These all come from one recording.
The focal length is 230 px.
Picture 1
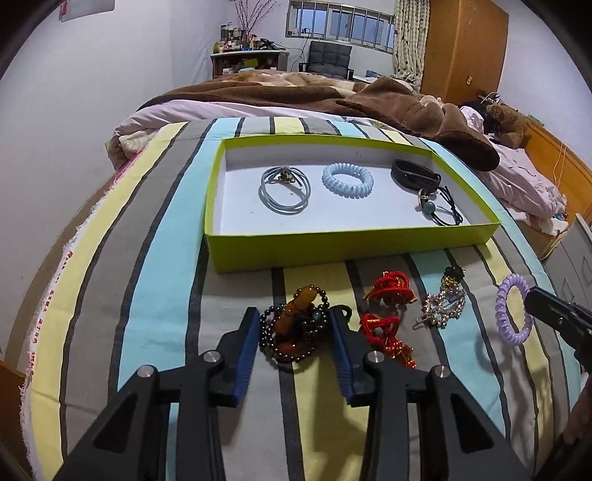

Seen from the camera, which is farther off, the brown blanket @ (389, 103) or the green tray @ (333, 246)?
The brown blanket
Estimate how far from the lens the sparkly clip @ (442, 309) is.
Roughly 5.3 in
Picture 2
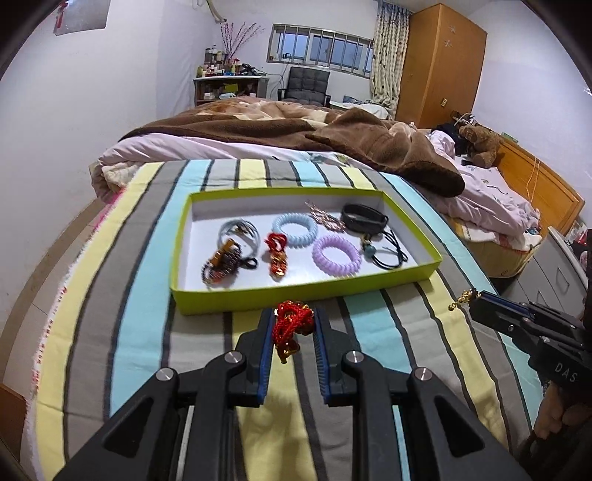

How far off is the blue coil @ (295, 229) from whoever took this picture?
Roughly 10.6 in
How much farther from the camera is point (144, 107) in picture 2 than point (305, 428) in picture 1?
41.7 in
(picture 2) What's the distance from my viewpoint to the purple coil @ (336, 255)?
Roughly 9.8 in
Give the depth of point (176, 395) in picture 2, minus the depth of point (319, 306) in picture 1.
-2.2 in
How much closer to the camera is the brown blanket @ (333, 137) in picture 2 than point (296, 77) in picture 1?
10.8 in
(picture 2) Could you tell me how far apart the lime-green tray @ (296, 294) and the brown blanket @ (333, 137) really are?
Roughly 24.7 in
